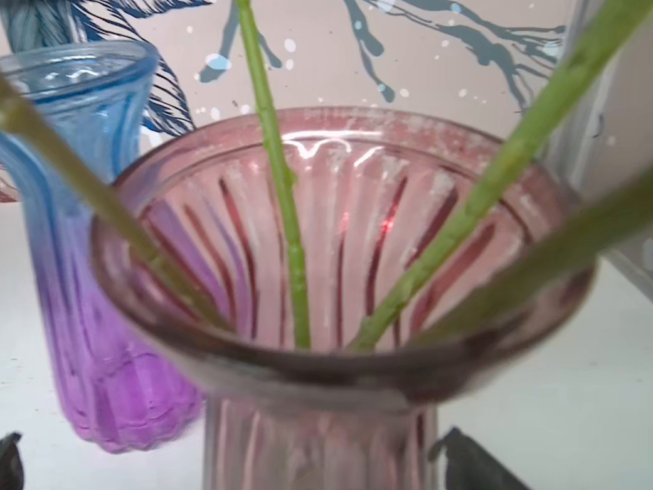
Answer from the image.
Q1. How far does the camera sit from the spot at (392,100)?
A1. 53.8 cm.

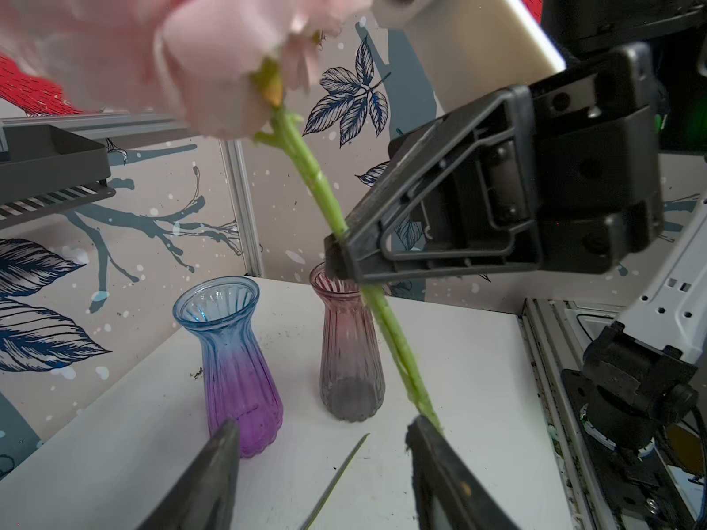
Q2. How far does the camera sit from the spot at (14,390)?
A2. 39.7 cm.

